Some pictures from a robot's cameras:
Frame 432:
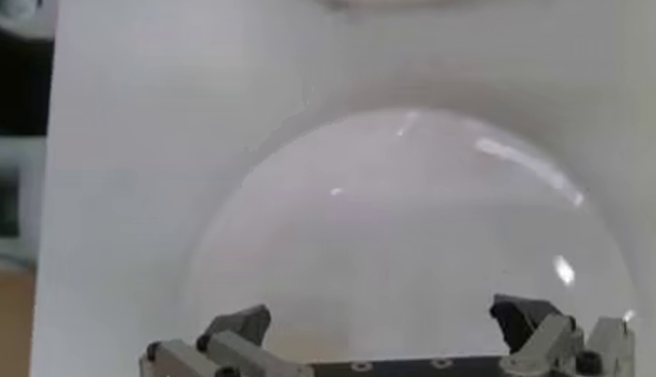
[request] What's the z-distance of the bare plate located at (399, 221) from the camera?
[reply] The depth is 403 mm.
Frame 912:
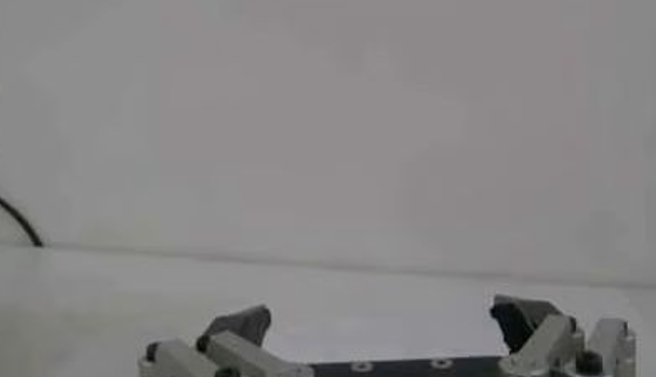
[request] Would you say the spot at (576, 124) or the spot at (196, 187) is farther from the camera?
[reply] The spot at (196, 187) sits farther back.
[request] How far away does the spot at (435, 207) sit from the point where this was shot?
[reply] Around 543 mm.
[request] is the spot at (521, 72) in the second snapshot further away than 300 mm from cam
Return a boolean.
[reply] True
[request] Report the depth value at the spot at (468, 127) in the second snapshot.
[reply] Looks like 517 mm.
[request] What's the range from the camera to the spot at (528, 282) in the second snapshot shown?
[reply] Roughly 534 mm from the viewpoint.
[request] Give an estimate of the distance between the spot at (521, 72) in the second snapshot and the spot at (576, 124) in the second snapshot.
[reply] 70 mm
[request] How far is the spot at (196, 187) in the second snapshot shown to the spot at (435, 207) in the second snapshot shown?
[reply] Estimated: 250 mm.
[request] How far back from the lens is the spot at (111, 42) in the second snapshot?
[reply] The depth is 569 mm.
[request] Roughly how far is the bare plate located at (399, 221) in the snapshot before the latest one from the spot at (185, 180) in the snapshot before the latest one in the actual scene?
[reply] Somewhere around 160 mm.
